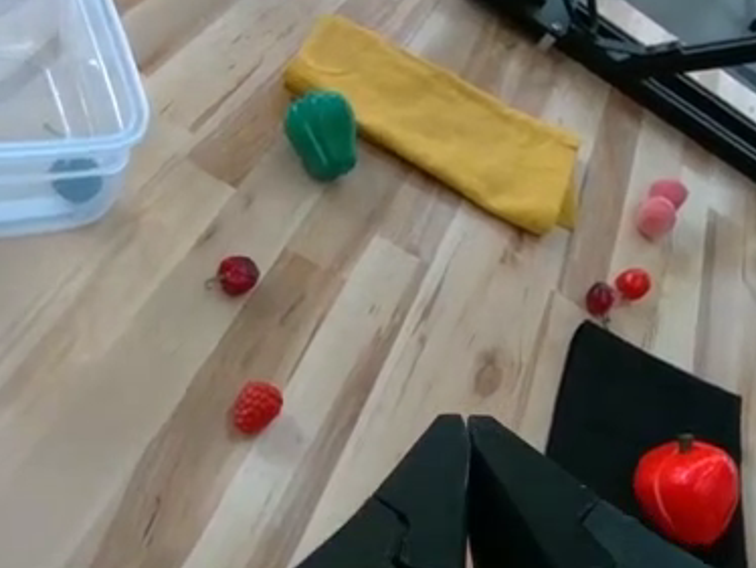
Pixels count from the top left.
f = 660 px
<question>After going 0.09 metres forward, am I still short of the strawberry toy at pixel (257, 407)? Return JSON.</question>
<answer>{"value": true}</answer>
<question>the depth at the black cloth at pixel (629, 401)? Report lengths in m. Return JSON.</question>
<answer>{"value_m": 0.448}</answer>
